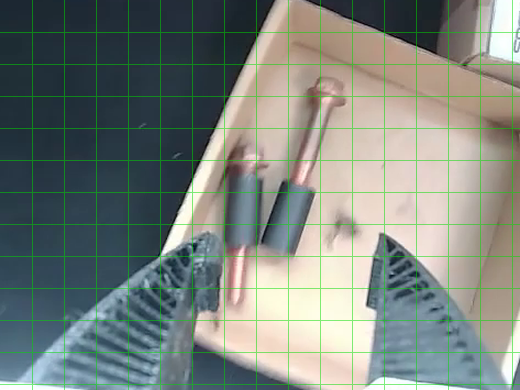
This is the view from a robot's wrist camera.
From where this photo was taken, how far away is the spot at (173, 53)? 28.9cm
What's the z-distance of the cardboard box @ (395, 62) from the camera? 26.4cm
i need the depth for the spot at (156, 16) 29.2cm
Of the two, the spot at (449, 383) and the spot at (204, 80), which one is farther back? the spot at (204, 80)
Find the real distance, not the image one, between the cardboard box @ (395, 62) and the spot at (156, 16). 14.1cm
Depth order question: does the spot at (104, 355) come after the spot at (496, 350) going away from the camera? no
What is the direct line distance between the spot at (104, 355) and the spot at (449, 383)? 5.9cm
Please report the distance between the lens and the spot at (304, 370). 24.2cm
